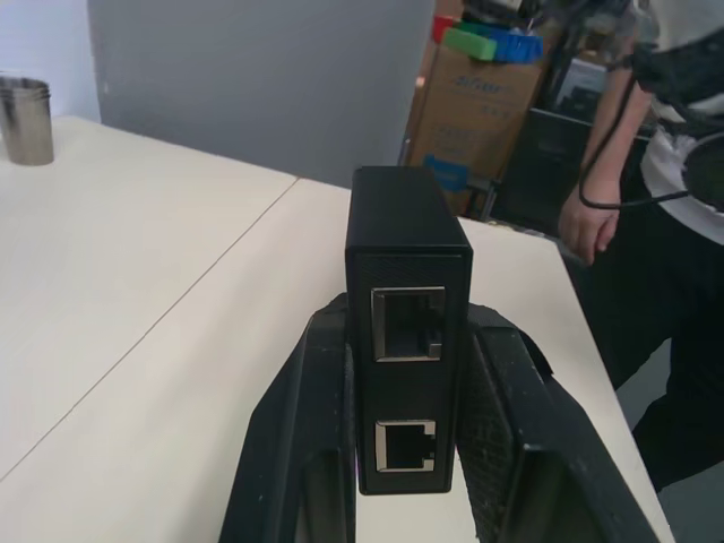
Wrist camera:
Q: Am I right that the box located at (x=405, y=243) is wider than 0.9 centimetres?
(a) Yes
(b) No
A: a
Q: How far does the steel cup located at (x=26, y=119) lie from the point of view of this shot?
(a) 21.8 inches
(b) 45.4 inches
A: a
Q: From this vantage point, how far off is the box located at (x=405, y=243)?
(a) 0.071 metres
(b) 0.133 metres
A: a
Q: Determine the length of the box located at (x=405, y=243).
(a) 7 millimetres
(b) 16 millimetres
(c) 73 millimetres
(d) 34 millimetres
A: c
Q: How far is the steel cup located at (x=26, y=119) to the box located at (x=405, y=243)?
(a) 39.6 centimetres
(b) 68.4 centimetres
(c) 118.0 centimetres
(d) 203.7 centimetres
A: b
